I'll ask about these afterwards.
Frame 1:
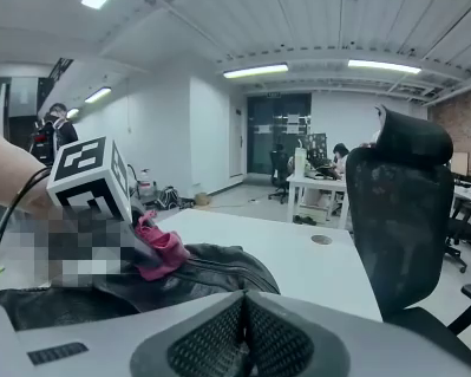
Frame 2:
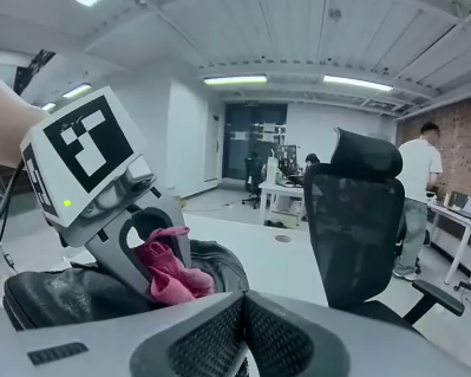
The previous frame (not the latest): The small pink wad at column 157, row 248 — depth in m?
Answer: 0.24 meters.
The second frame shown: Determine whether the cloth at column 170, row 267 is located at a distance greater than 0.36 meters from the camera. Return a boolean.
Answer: False
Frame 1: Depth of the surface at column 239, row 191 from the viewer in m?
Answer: 4.29 meters.
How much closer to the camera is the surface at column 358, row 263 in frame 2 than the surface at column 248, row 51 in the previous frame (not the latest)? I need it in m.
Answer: 2.36 meters.
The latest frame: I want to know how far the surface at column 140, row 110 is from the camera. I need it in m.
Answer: 3.14 meters.
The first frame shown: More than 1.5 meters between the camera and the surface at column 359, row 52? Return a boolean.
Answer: True
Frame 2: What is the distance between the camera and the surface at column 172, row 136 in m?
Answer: 3.24 meters.
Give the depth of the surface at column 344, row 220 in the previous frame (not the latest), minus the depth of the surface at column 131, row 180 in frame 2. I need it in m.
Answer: 1.29 meters.
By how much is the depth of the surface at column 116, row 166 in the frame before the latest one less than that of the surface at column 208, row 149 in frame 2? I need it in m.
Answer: 4.38 meters.
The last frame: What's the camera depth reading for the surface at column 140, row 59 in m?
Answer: 2.89 meters.
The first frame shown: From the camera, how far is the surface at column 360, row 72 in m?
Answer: 2.86 meters.
